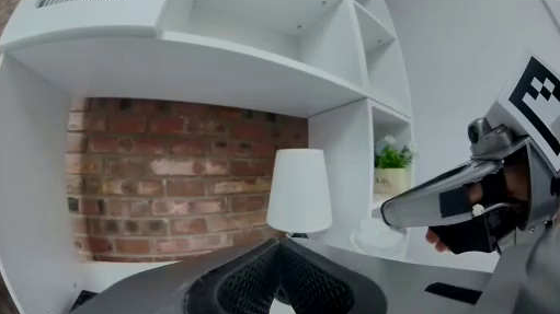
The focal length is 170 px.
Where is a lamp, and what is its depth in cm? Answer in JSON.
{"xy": [298, 204], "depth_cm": 32.1}
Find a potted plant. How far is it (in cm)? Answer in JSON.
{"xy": [391, 161], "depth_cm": 44.3}
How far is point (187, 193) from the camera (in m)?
0.44
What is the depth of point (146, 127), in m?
0.39
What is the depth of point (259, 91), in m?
0.34
